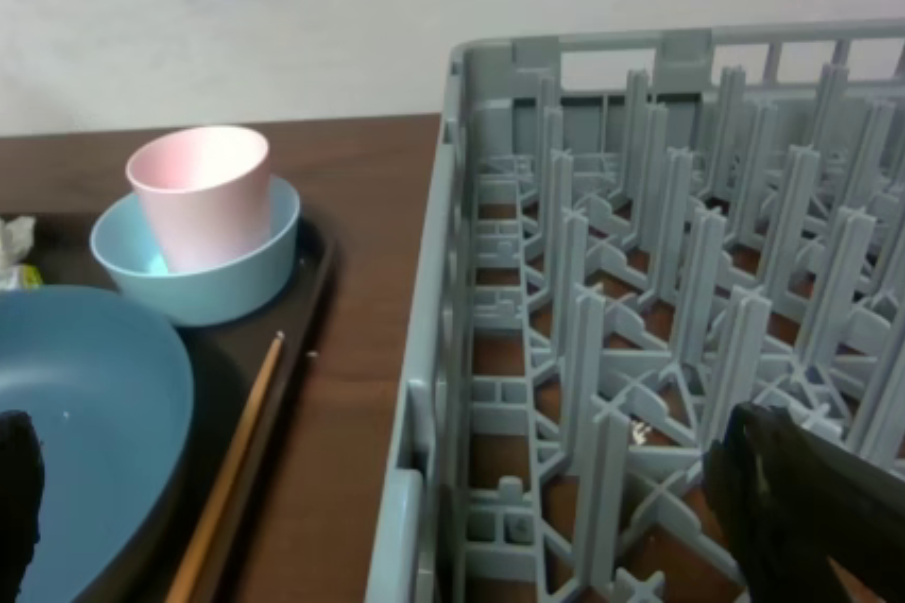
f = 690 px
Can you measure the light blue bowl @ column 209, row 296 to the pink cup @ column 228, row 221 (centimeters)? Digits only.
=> 4
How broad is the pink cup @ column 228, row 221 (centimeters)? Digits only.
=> 7
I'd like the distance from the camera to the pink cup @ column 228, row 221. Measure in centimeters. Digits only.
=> 35
